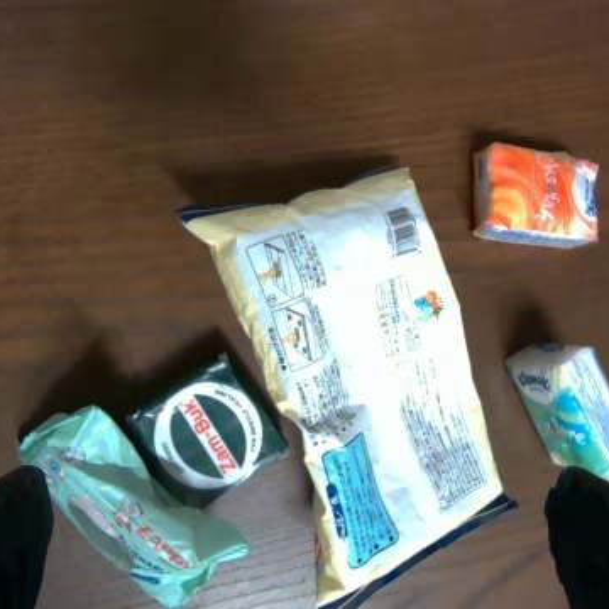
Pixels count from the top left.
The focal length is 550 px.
> If a tool sweeps the small orange packet at x=533, y=185 rightward in the camera image, does the small orange packet at x=533, y=185 get closer to the printed barcode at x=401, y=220?
[A] no
[B] yes
[A]
> If the camera panned left, would the printed barcode's distance from the centre of the view grow?
[A] yes
[B] no
[A]
> For an arm entering from the left edge of the camera's view, which of the small orange packet at x=533, y=185 or the cream snack packet at x=330, y=264 is first in line?
[A] the cream snack packet
[B] the small orange packet
[A]
